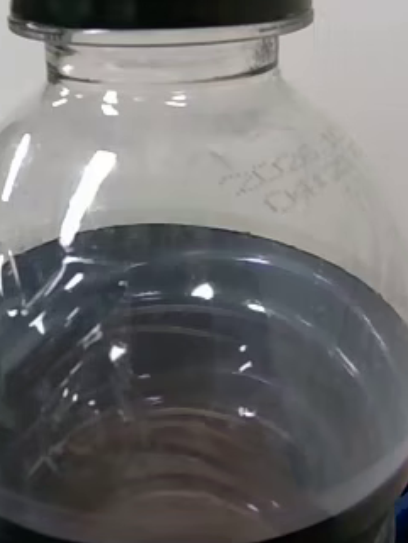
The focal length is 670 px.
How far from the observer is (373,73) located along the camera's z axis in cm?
29.7

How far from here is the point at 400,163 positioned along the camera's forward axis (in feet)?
0.987

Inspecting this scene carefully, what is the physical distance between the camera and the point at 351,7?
296mm

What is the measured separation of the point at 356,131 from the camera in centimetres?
31.4

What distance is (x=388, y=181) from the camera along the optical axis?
12.14 inches
